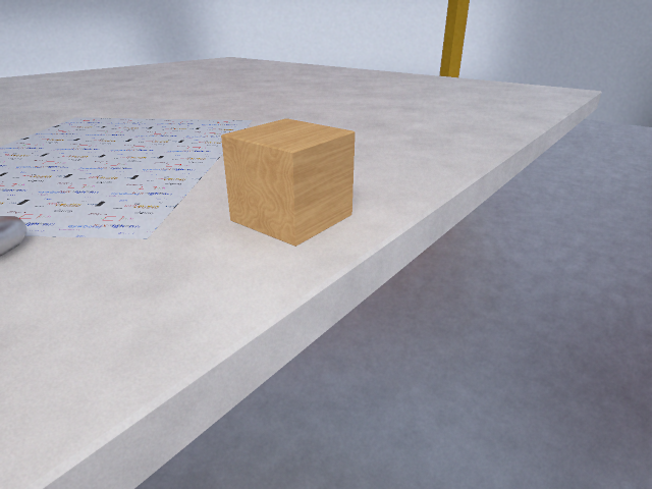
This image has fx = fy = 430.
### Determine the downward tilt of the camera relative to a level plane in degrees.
28

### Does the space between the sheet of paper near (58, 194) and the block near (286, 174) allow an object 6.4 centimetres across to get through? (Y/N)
N.

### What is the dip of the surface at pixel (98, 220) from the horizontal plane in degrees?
0

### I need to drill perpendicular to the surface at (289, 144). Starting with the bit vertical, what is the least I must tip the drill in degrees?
0

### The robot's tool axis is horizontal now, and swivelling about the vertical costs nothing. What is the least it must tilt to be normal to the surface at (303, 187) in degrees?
0

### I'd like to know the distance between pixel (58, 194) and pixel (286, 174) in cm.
18.3

